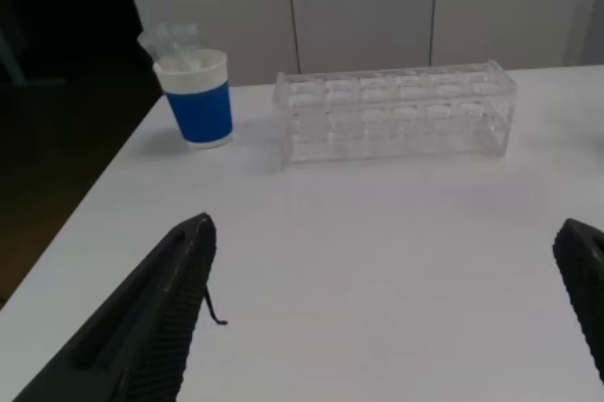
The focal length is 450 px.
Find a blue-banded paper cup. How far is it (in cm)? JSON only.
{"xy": [195, 87], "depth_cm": 46.5}
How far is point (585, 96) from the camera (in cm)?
56.8
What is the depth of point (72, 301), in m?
0.341
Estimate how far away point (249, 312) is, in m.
0.324
